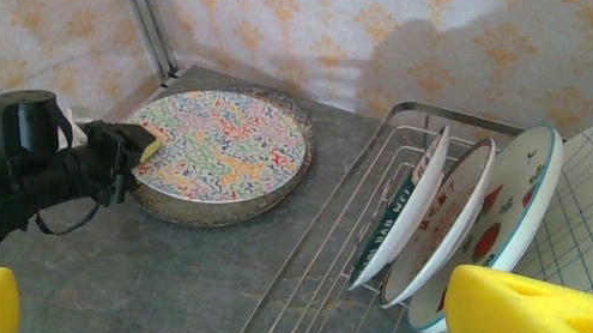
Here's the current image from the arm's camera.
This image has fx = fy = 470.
Measured against the colourful plate at (527, 168), the speckled plate at (237, 150) falls to the left in the image.
Compared with the speckled plate at (237, 150), the colourful plate at (527, 168) is, in distance from the camera, closer.
